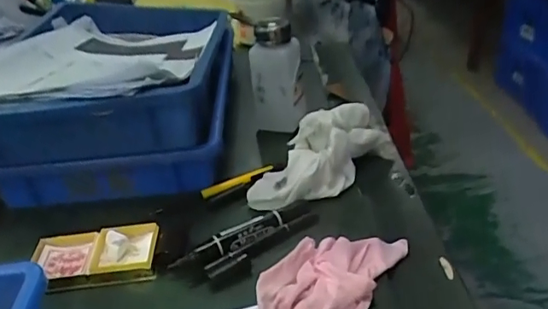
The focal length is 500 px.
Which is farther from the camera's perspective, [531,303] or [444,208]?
[444,208]

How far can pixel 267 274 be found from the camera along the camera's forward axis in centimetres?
37.5

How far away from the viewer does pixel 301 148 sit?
0.479 meters

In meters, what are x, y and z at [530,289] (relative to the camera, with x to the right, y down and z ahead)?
(0.641, 0.338, 1.244)

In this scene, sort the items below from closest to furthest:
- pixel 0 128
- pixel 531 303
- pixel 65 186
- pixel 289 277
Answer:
pixel 289 277, pixel 0 128, pixel 65 186, pixel 531 303

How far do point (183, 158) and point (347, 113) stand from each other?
179 mm

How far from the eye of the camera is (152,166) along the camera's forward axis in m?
0.474

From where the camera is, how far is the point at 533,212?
1450 mm

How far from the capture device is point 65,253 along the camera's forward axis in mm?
447

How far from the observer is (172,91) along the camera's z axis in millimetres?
430

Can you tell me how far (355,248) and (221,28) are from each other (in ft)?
1.165

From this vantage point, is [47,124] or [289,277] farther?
[47,124]

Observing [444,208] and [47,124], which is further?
[444,208]

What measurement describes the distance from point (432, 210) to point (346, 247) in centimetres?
120.1

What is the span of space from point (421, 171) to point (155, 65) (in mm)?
1193

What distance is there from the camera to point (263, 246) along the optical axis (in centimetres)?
42.8

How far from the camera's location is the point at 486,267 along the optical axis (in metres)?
1.299

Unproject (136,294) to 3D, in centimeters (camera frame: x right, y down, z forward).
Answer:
(-11.3, 11.5, 40.9)

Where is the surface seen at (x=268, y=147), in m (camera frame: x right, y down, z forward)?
(-0.006, -0.008, 0.563)

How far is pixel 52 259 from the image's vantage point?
1.452 ft

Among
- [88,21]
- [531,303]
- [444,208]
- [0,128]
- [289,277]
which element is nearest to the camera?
[289,277]

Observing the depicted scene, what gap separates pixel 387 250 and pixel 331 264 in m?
0.067

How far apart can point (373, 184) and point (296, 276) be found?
0.155 m
